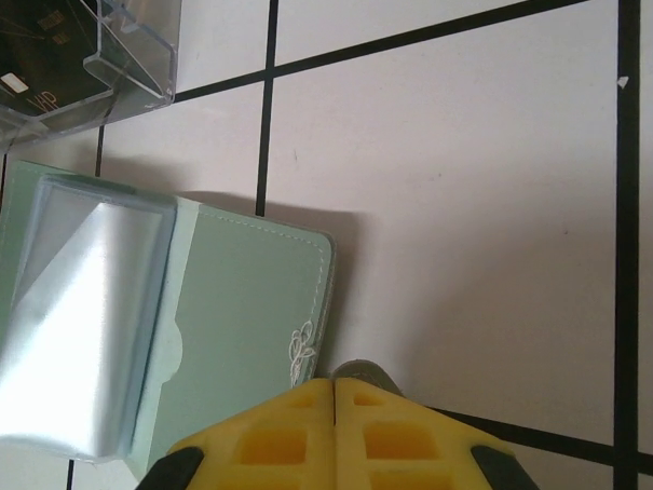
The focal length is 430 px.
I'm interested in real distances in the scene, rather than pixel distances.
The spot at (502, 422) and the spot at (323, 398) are 0.046 meters apart.
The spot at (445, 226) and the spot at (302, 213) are 0.044 meters apart.
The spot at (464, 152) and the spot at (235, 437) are 0.083 meters apart.
